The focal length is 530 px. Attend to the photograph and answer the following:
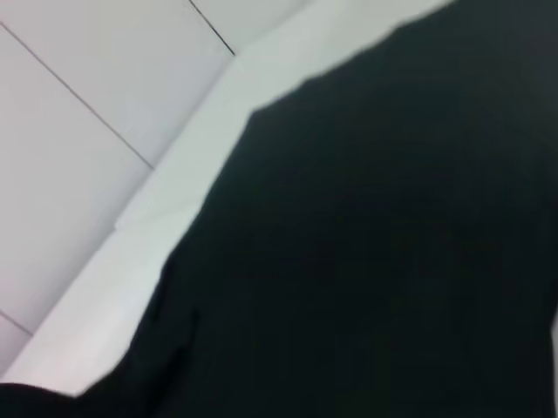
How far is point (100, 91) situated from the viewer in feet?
3.528

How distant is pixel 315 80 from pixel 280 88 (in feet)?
0.394

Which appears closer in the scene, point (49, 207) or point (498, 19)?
point (498, 19)

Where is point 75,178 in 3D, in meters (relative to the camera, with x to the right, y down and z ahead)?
(-0.402, -0.062, 1.023)

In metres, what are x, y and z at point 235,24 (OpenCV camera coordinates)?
(-0.115, -0.440, 1.257)

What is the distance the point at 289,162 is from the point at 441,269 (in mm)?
324

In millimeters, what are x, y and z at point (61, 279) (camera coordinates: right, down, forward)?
(-412, 129, 985)

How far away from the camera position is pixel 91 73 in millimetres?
1067

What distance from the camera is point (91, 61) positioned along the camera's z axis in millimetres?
1070

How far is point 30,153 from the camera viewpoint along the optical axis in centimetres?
97.4

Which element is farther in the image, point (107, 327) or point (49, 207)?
point (49, 207)

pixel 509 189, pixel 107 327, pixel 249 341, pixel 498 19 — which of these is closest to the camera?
pixel 509 189

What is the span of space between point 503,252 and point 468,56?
0.907ft

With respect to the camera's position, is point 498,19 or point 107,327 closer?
point 498,19

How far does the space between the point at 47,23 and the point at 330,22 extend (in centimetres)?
53.7

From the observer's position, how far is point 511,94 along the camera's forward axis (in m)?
0.436

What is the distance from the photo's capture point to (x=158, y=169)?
1.090m

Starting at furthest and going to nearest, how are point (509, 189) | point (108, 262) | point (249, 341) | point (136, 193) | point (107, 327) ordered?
point (136, 193) → point (108, 262) → point (107, 327) → point (249, 341) → point (509, 189)

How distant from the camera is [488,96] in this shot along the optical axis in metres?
0.456

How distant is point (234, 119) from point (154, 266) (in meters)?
0.350

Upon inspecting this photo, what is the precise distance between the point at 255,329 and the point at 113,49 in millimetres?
857

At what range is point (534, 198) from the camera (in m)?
0.341

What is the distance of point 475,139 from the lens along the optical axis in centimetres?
42.5
